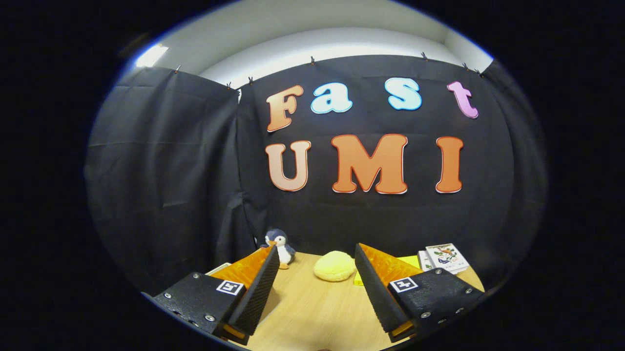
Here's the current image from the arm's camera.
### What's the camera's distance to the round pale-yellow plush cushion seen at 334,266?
Roughly 0.524 metres.

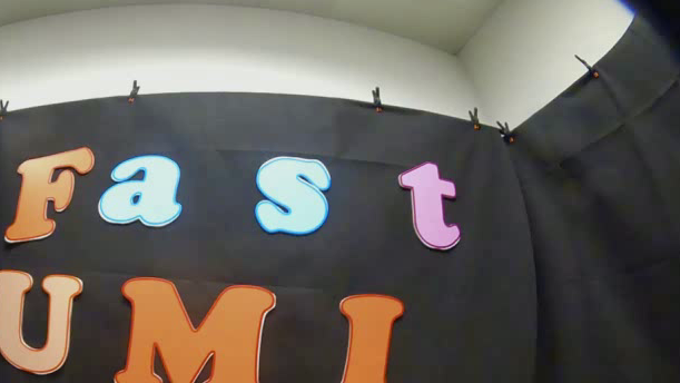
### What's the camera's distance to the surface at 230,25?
Roughly 2.001 metres.

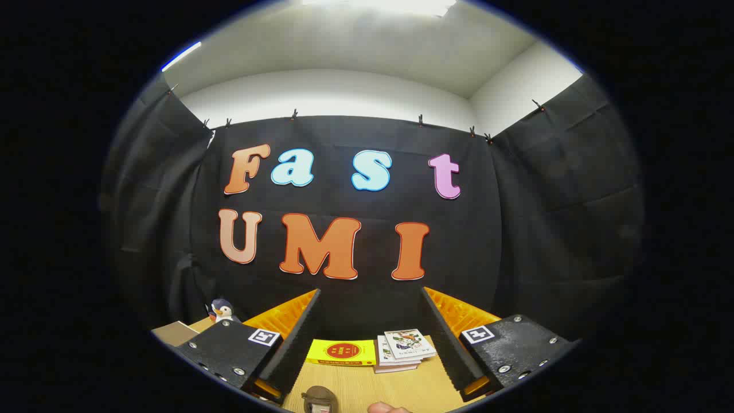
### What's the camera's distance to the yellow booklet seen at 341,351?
Roughly 0.526 metres.

